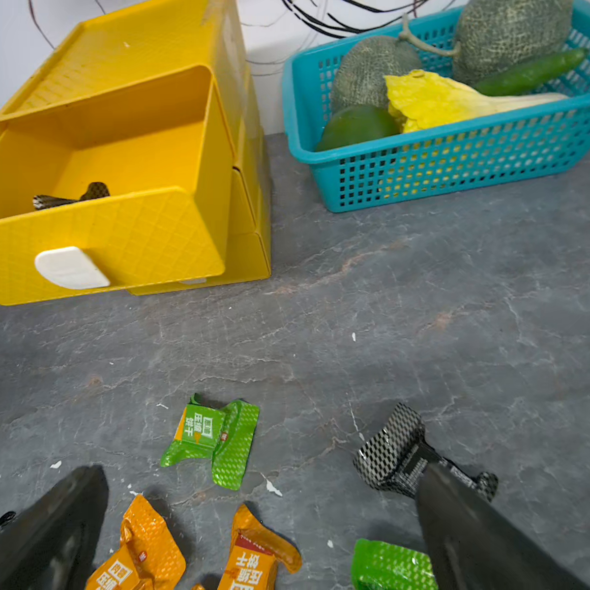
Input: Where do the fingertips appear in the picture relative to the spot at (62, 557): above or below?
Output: Above.
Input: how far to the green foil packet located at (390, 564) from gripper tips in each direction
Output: 3.3 inches right, then 6.1 inches down, then 2.2 inches forward.
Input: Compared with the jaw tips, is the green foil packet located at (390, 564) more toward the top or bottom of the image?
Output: Bottom.
